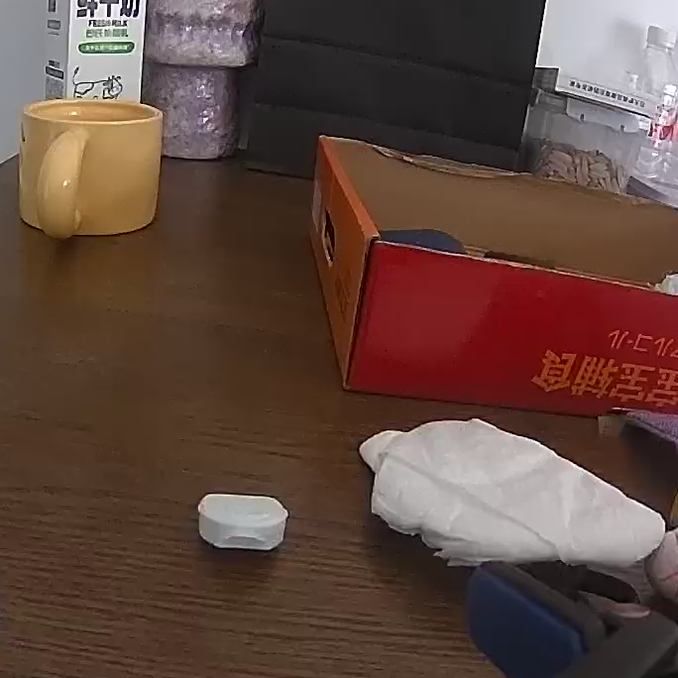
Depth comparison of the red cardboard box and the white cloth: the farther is the red cardboard box.
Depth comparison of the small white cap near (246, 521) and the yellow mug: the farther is the yellow mug.
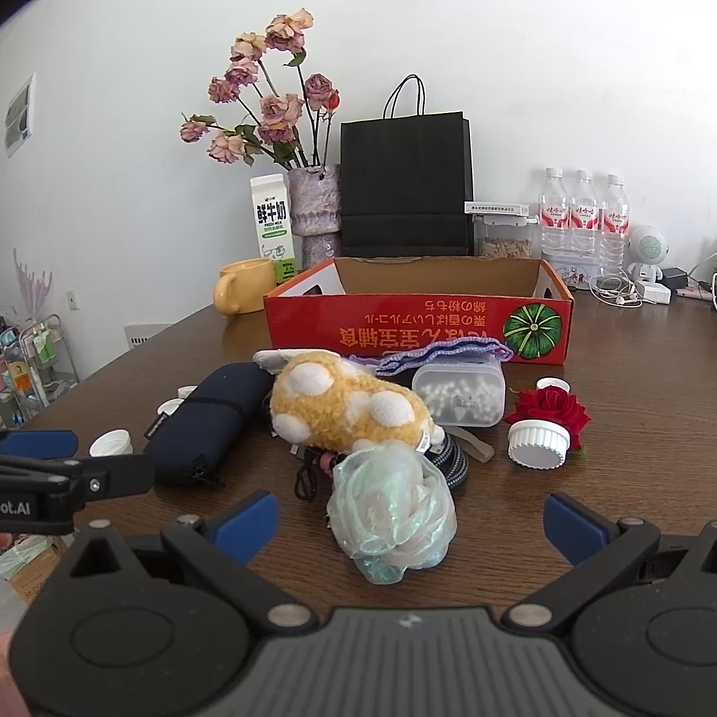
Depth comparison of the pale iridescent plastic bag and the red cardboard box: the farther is the red cardboard box.
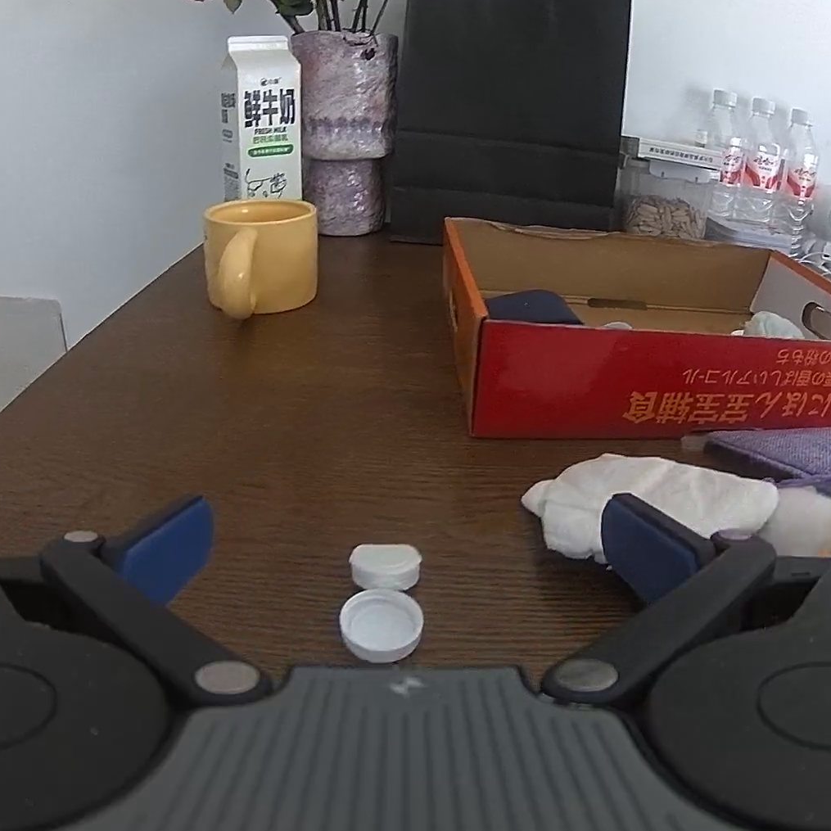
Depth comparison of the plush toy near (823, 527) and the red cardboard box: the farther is the red cardboard box.
